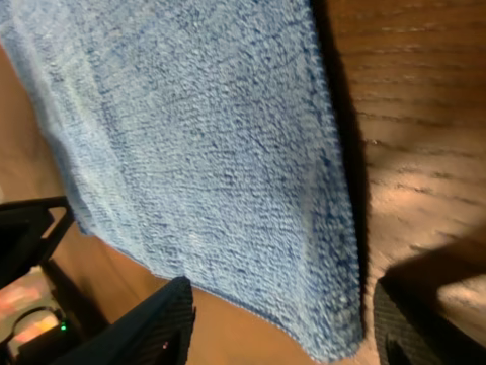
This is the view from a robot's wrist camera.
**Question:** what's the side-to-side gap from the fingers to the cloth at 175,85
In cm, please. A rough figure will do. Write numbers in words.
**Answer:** Left by four centimetres

